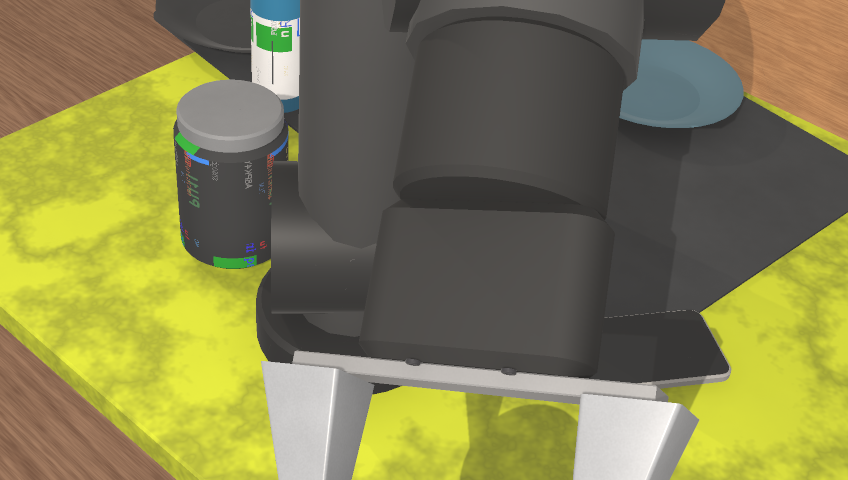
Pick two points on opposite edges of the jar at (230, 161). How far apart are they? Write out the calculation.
Physical size ~ 14.8 cm
Edges: (230, 80), (230, 268)
Size in pixels = 268 - 80 = 188 px
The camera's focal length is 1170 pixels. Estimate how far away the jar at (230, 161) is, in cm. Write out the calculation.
Depth = focal length * physical size / size in pixels = 1170 * 14.8 / 188 = 92.1 cm
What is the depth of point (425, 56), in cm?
40.1
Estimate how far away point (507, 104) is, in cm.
37.6
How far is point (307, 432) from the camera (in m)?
0.395
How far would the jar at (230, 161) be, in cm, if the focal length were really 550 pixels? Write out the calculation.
Depth = focal length * physical size / size in pixels = 550 * 14.8 / 188 = 43.3 cm
